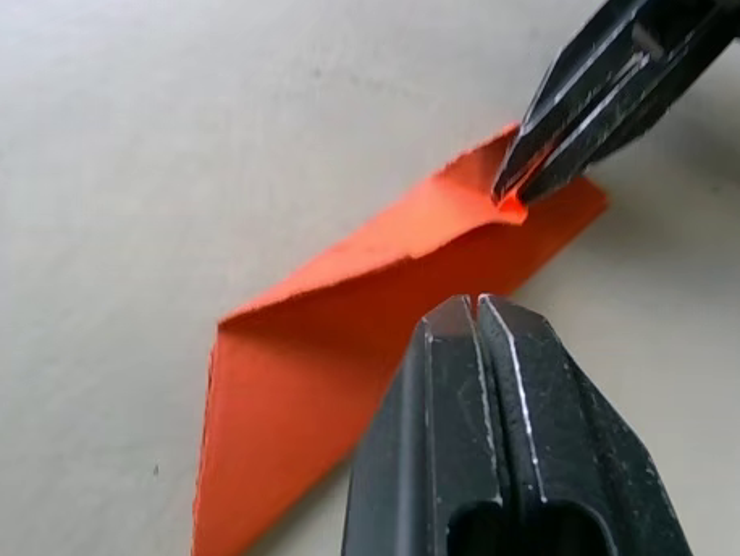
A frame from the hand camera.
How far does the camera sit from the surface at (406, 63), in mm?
roughly 203 millimetres
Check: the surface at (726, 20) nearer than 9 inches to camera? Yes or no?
yes
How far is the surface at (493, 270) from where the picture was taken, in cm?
roughly 16.6 centimetres
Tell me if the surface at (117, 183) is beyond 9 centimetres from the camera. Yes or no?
yes
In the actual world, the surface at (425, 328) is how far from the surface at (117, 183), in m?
roughly 0.126 metres
